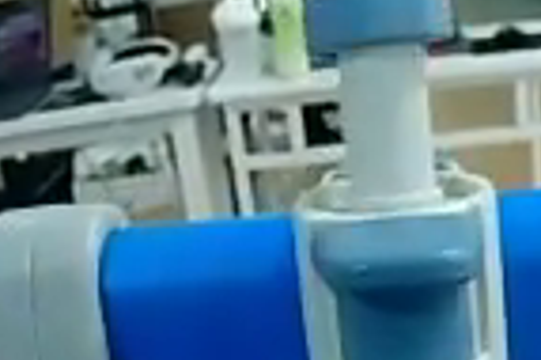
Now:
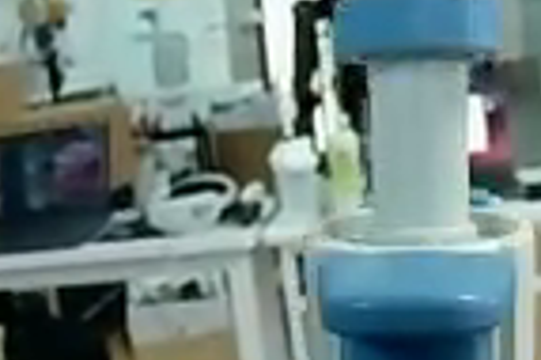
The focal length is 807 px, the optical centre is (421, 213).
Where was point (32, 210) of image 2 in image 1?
out of view
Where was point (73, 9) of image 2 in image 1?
out of view
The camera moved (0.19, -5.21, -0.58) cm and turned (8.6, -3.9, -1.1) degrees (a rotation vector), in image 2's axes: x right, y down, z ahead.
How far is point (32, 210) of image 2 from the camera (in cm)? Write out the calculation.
In image 1: out of view, so can't triangulate
Depth by eye ≈ 182.1 cm
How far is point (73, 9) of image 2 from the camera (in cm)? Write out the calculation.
In image 1: out of view, so can't triangulate
Depth by eye ≈ 479.9 cm
